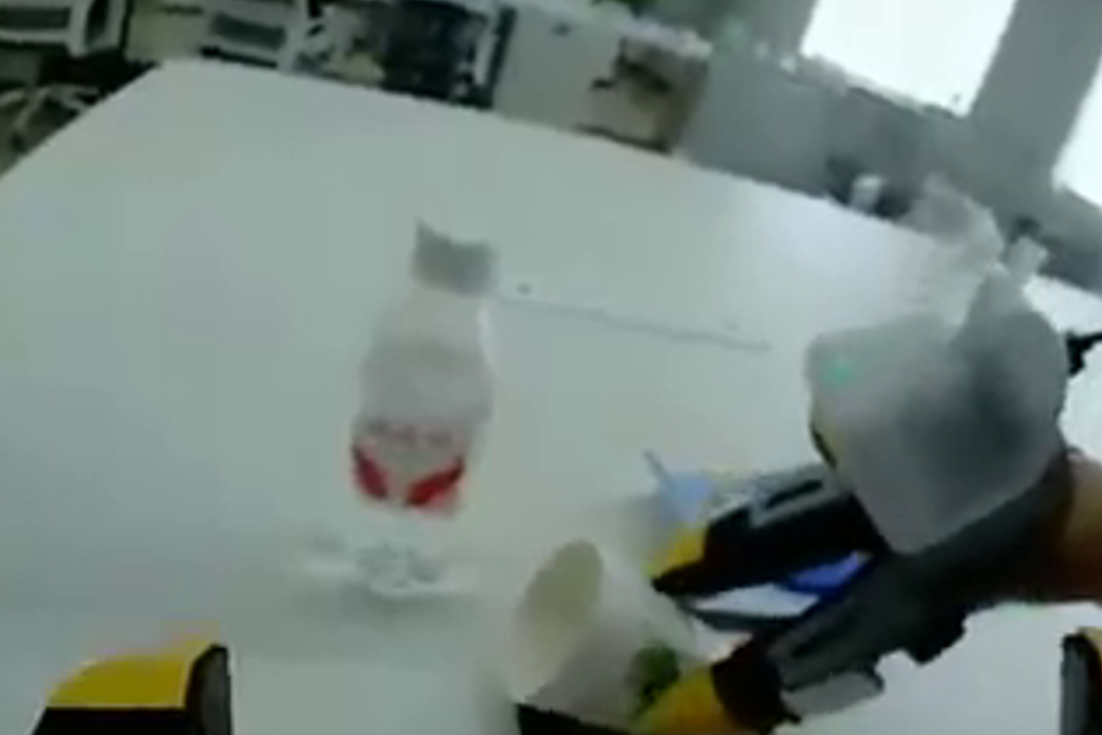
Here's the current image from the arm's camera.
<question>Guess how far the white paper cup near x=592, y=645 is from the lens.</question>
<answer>248 millimeters, roughly.</answer>
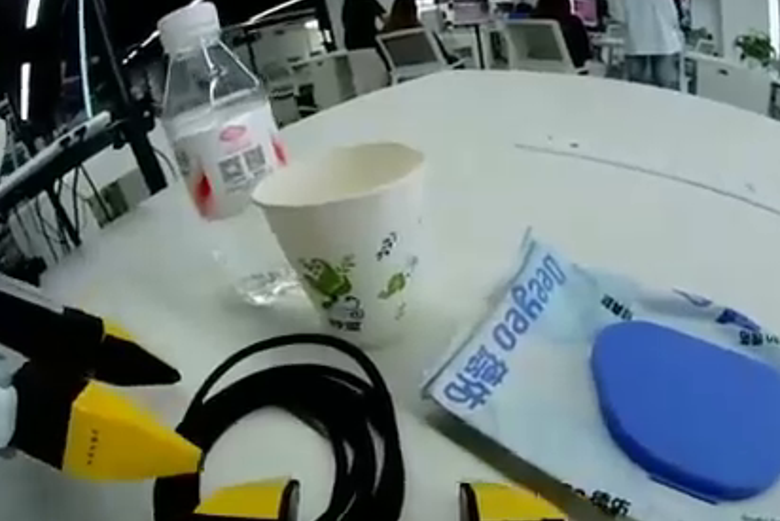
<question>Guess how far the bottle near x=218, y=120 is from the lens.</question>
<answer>169 millimeters, roughly.</answer>
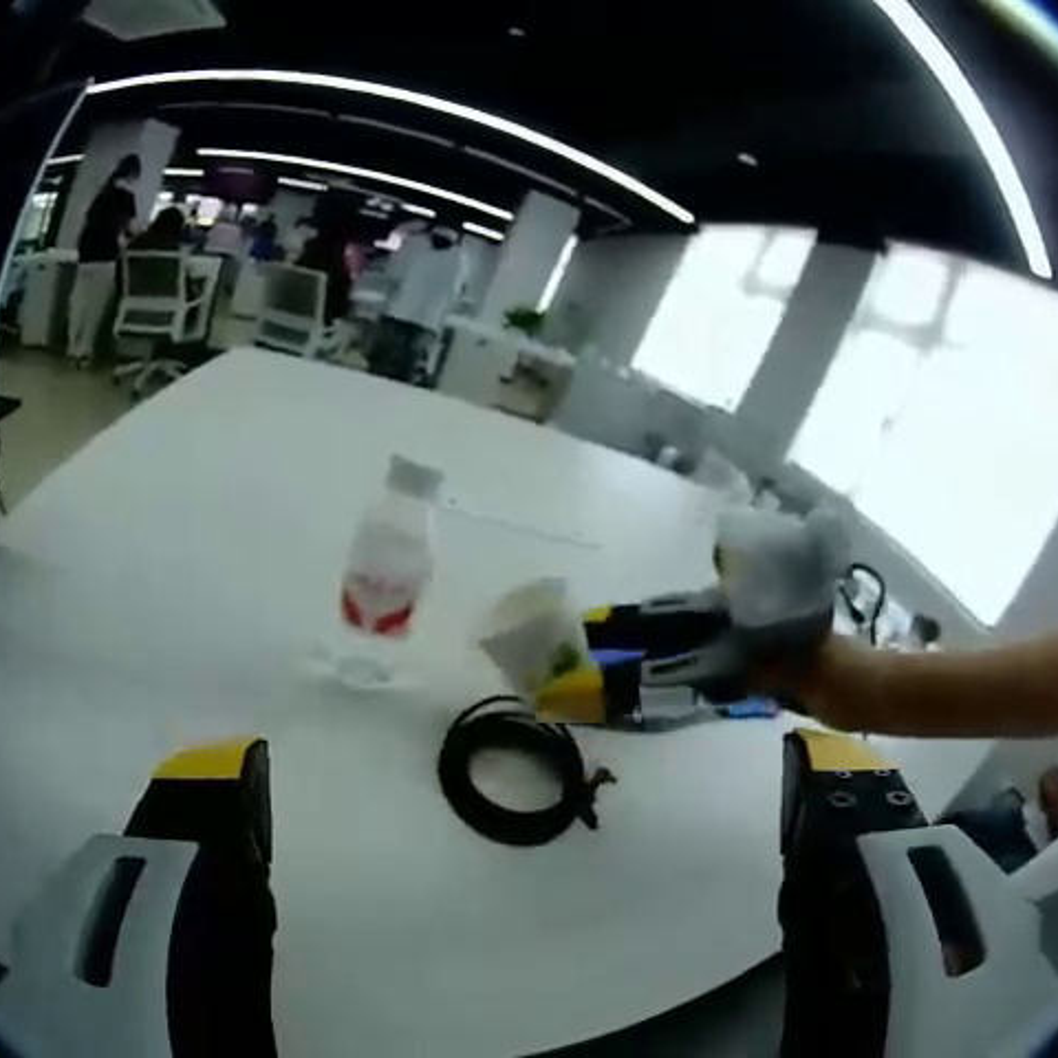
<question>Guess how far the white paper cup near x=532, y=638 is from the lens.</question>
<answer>273 millimeters, roughly.</answer>
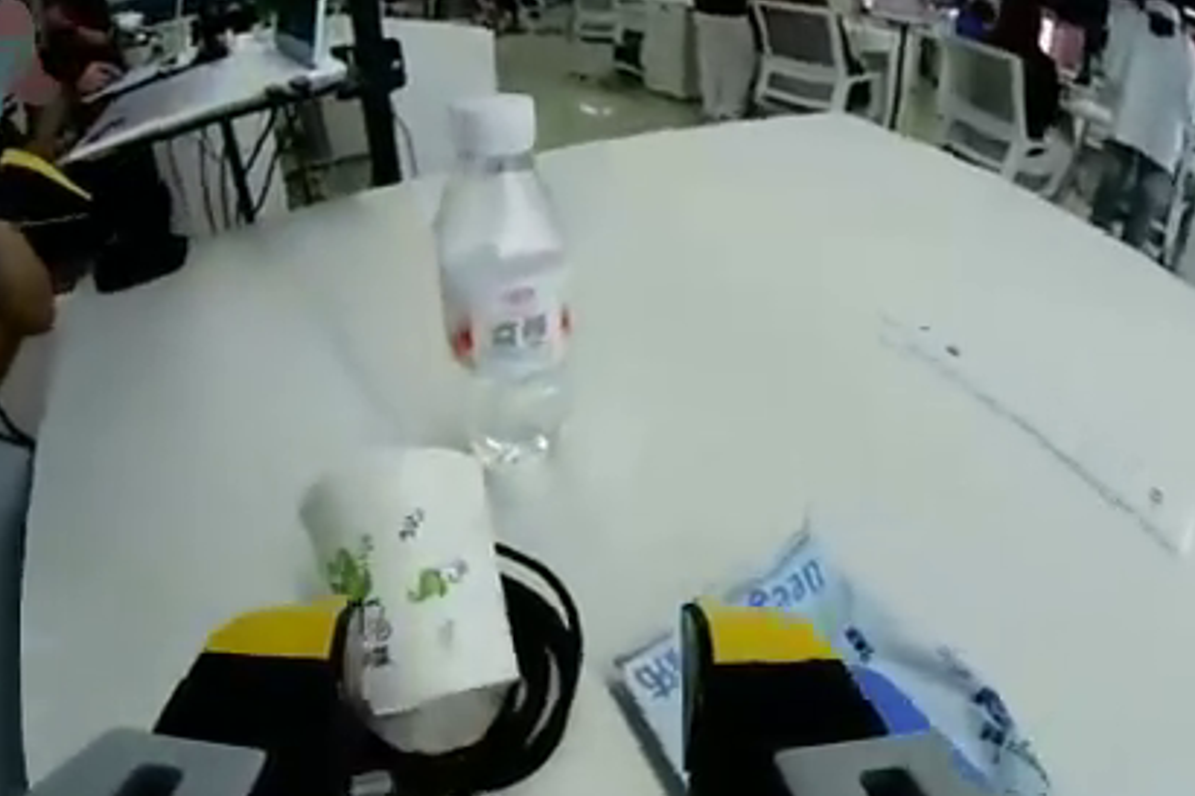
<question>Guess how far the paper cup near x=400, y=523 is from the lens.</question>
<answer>188 millimeters, roughly.</answer>
